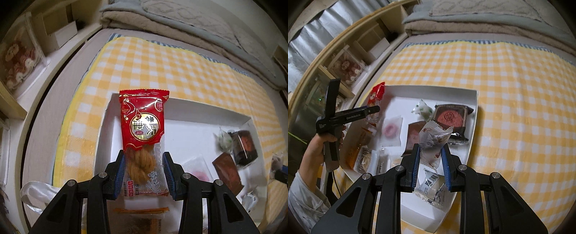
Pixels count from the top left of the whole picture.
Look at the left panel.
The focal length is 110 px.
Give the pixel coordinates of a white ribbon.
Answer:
(37,190)

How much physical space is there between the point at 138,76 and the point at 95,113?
0.112 m

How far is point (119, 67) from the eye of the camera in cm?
19.8

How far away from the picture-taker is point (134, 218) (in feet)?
0.331

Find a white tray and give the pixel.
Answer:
(108,115)

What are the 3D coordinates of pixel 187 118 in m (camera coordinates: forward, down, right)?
(0.166, -0.010, 0.065)

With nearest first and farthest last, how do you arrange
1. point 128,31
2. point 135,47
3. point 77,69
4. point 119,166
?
point 119,166 → point 77,69 → point 135,47 → point 128,31

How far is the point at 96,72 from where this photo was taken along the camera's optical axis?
179 millimetres

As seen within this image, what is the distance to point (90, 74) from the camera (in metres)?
0.174

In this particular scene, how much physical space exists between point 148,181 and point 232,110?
0.899ft

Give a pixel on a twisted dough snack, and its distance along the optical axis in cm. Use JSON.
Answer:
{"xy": [143, 129], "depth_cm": 10.6}

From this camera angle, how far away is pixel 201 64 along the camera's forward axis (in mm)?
287

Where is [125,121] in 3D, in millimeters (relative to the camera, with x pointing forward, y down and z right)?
(106, -4, -19)

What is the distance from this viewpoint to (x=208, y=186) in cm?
6.6

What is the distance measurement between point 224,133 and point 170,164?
0.498 ft

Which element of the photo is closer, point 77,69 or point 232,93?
point 77,69

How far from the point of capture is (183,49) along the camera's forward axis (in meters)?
0.314

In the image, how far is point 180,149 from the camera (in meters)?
0.150

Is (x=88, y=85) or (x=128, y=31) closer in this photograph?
(x=88, y=85)

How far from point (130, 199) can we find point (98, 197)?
0.244 ft
